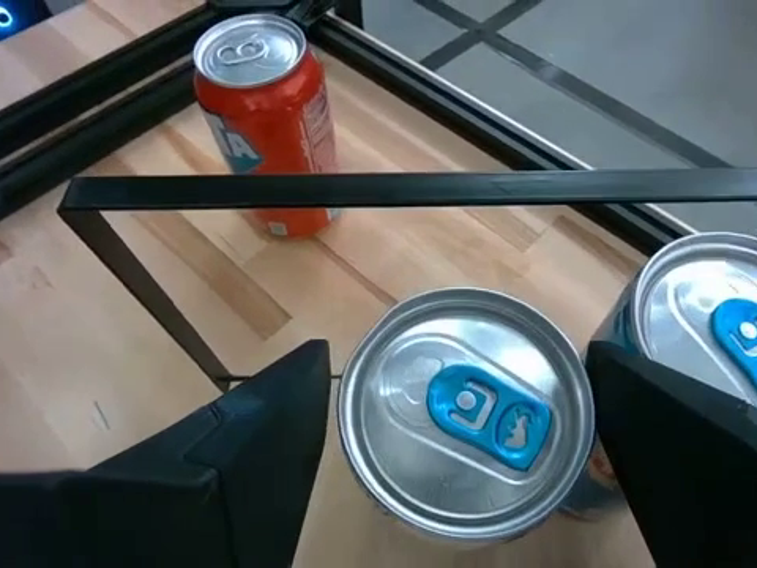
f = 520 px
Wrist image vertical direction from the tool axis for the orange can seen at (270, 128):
Up
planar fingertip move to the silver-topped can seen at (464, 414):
Left 3 mm, then down 3 mm
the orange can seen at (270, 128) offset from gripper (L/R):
Left 87 mm
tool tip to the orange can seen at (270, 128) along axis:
171 mm
